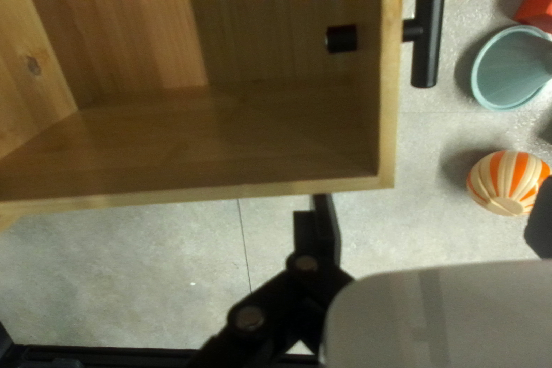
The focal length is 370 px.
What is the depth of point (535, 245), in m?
0.15
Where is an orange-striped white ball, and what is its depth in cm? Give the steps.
Pixel: (507, 177)
Endpoints: (490, 210), (521, 152)
Size in pixels = √((521 - 490)² + (210 - 152)²) = 66 px
Actual size ≈ 4.5 cm
Depth = focal length × actual size / size in pixels = 370 × 4.5 / 66 = 25.2 cm
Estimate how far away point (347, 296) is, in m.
0.08
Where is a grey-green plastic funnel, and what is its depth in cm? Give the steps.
Pixel: (521, 60)
Endpoints: (522, 25), (547, 81)
Size in pixels = √((547 - 522)² + (81 - 25)²) = 61 px
Actual size ≈ 3.9 cm
Depth = focal length × actual size / size in pixels = 370 × 3.9 / 61 = 23.7 cm
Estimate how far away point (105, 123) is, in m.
0.20
